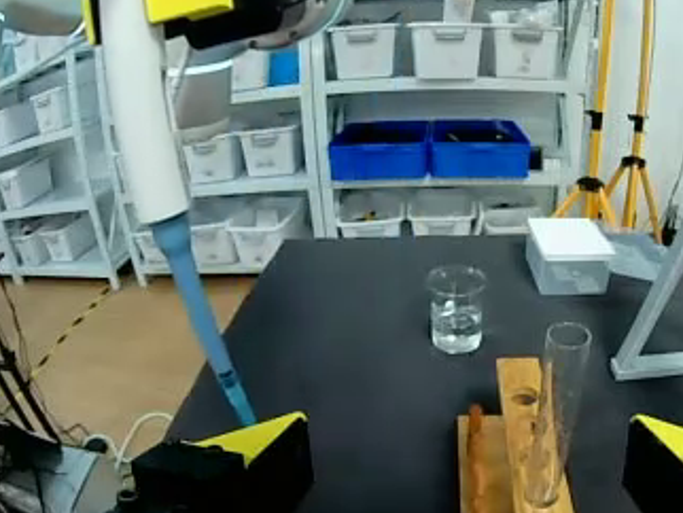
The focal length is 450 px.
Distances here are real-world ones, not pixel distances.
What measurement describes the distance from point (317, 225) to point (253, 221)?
1.154 ft

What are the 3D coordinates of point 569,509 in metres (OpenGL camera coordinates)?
(0.123, -0.151, -0.206)

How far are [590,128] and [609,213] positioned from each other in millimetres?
367

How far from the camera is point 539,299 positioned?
0.557m

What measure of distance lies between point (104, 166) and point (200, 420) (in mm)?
2778

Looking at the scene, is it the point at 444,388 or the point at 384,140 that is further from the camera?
the point at 384,140

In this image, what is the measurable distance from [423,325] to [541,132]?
2.034 m

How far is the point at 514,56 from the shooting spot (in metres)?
1.571

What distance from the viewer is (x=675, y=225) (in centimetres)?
214.8

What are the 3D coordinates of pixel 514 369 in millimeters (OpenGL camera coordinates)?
(134, -91, -328)

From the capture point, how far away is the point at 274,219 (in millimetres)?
2215

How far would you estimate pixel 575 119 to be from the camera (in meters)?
1.978

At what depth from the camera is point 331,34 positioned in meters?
1.698

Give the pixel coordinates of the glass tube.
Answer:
(554, 395)

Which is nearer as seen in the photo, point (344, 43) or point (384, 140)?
point (344, 43)

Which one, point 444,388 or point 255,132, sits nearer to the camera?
point 444,388

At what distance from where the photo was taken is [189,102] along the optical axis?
39.8 centimetres

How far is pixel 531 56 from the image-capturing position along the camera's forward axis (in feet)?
5.106
